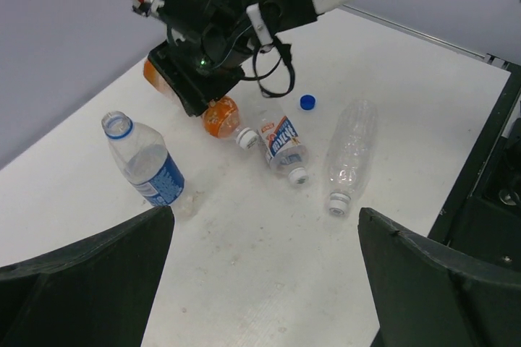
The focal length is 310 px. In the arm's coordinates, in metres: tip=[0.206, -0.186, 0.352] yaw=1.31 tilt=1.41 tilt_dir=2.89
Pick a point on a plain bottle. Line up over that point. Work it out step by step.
Plain bottle: at (352, 142)
Where the gripper would land: (278, 309)
Offset right in the picture: about 0.122 m
Offset up in the picture: about 0.253 m
Picture right, in the arm's axes = (cos(yaw), sin(yaw)) = (cos(1.31), sin(1.31)) = (0.258, 0.966)
Picture up, in the arm's axes = (-sin(yaw), cos(yaw)) = (-0.966, 0.258)
Move = offset right * picture right + offset up * picture up = 0.122 * (0.258, 0.966) + 0.253 * (-0.966, 0.258) = (-0.213, 0.183) m
Target = tip + move = (0.206, -0.186) + (-0.213, 0.183) = (-0.007, -0.003) m
Length of the move = sqrt((-0.213)^2 + 0.183^2) = 0.281 m
Already lined up (within 0.02 m)? 0.281 >= 0.02, so no
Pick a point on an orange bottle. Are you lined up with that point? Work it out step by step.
Orange bottle: at (224, 126)
Where the gripper would land: (278, 309)
Offset right in the picture: about -0.087 m
Offset up in the picture: about 0.258 m
Picture right, in the arm's axes = (cos(yaw), sin(yaw)) = (cos(1.31), sin(1.31)) = (0.258, 0.966)
Picture up, in the arm's axes = (-sin(yaw), cos(yaw)) = (-0.966, 0.258)
Move = offset right * picture right + offset up * picture up = -0.087 * (0.258, 0.966) + 0.258 * (-0.966, 0.258) = (-0.272, -0.017) m
Target = tip + move = (0.206, -0.186) + (-0.272, -0.017) = (-0.066, -0.203) m
Length of the move = sqrt((-0.272)^2 + (-0.017)^2) = 0.273 m
Lined up (within 0.02 m)? 0.273 >= 0.02, so no
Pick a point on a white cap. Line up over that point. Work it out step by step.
White cap: at (297, 176)
Where the gripper would land: (278, 309)
Offset right in the picture: about 0.028 m
Offset up in the picture: about 0.192 m
Picture right, in the arm's axes = (cos(yaw), sin(yaw)) = (cos(1.31), sin(1.31)) = (0.258, 0.966)
Picture up, in the arm's axes = (-sin(yaw), cos(yaw)) = (-0.966, 0.258)
Move = offset right * picture right + offset up * picture up = 0.028 * (0.258, 0.966) + 0.192 * (-0.966, 0.258) = (-0.178, 0.077) m
Target = tip + move = (0.206, -0.186) + (-0.178, 0.077) = (0.028, -0.109) m
Length of the move = sqrt((-0.178)^2 + 0.077^2) = 0.194 m
Already lined up (within 0.02 m)? 0.194 >= 0.02, so no
